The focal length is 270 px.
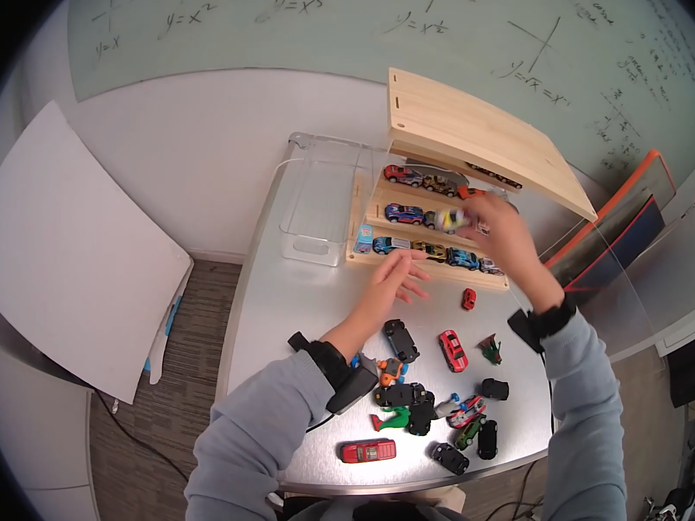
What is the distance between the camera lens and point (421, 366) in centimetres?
36.1

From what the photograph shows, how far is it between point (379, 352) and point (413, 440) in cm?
14.0

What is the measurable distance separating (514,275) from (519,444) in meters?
0.313

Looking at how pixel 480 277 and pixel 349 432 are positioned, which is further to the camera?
pixel 480 277

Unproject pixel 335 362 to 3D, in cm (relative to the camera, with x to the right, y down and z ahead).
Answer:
(-1.5, 11.9, 29.5)

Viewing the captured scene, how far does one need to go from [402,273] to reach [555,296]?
0.200 m

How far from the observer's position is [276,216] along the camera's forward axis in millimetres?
454

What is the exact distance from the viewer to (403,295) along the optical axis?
37.1 cm

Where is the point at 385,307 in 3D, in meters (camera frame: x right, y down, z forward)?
(0.047, 0.059, 0.327)

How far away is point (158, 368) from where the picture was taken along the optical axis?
85.9 cm

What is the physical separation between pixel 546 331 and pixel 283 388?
32.6 cm

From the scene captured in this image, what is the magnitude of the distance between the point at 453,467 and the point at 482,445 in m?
0.060

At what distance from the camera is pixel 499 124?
30.6 centimetres

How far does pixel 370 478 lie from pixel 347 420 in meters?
0.093

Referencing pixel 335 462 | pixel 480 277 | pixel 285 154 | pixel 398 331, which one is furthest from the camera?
pixel 285 154

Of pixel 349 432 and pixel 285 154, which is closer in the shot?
pixel 349 432

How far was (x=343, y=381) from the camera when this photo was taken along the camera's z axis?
0.963 feet

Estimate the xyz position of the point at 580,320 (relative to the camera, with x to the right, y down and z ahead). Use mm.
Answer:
(282, 71, 226)

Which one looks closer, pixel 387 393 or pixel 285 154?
pixel 387 393

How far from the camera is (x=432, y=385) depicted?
0.345 meters

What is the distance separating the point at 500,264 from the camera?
0.281 meters

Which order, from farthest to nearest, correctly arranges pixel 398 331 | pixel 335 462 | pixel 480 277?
pixel 480 277
pixel 398 331
pixel 335 462

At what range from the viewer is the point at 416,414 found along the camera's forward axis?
1.000ft
